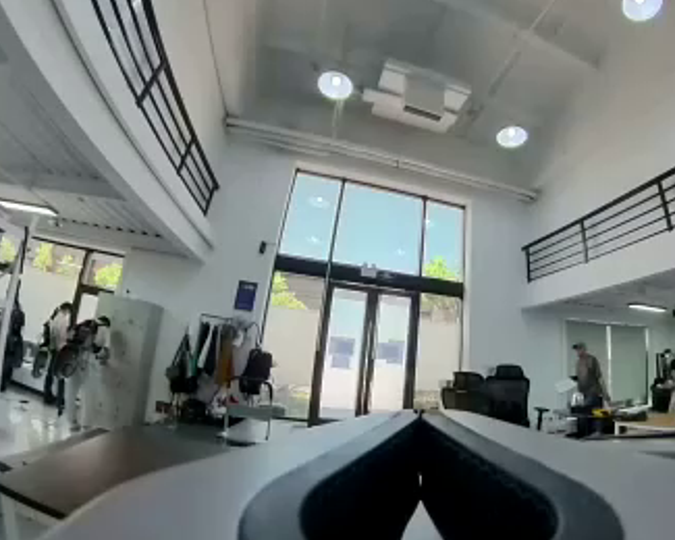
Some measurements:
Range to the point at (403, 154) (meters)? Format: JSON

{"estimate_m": 5.74}

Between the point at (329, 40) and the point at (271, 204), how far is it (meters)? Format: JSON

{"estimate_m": 2.97}

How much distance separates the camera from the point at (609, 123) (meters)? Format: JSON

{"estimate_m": 3.60}

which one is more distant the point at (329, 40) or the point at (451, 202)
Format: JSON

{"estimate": "point at (451, 202)"}

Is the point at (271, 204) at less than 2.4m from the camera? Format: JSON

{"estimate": false}

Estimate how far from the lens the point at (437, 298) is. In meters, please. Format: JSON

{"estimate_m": 5.69}

